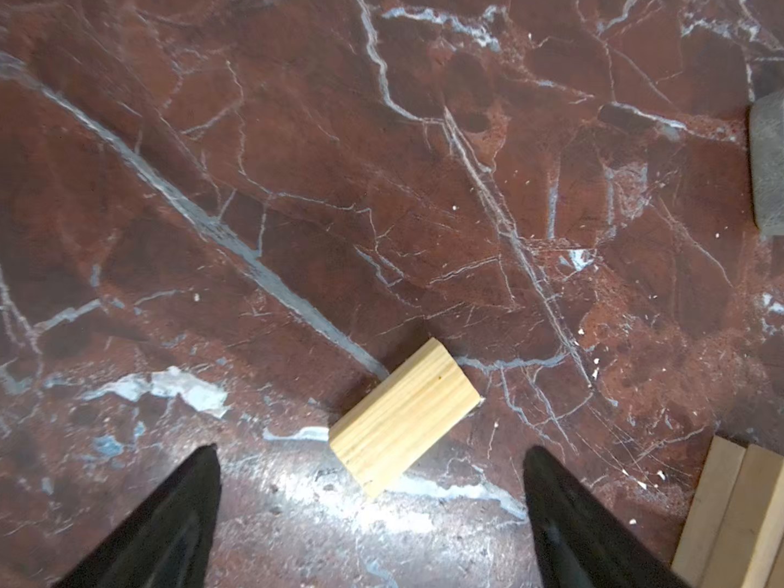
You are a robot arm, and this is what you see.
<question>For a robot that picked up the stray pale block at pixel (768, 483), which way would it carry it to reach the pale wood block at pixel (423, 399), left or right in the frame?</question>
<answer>left</answer>
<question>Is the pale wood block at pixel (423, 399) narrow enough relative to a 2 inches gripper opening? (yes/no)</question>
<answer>yes</answer>
